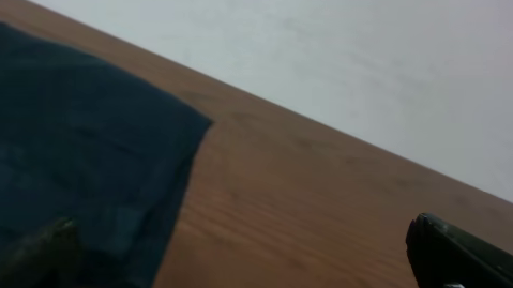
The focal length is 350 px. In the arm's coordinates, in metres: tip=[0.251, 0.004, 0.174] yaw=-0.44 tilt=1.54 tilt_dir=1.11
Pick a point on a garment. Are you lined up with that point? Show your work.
Garment: pixel (46, 138)
Going straight down, the gripper lands: below the picture
Error right in the picture ≈ -0.111 m
Error up in the picture ≈ 0.169 m
Picture right, in the arm's axes = (cos(yaw), sin(yaw)) = (cos(-0.44), sin(-0.44)) = (0.905, -0.426)
Picture up, in the arm's axes = (-sin(yaw), cos(yaw)) = (0.426, 0.905)
Move = error right × picture right + error up × picture up = -0.111 × (0.905, -0.426) + 0.169 × (0.426, 0.905) = (-0.028, 0.200) m
Target = tip + move = (0.251, 0.004) + (-0.028, 0.200) = (0.223, 0.204) m
Length of the move = √((-0.028)² + 0.200²) = 0.202 m
Lined up (within 0.02 m)? 0.202 ≥ 0.02, so no
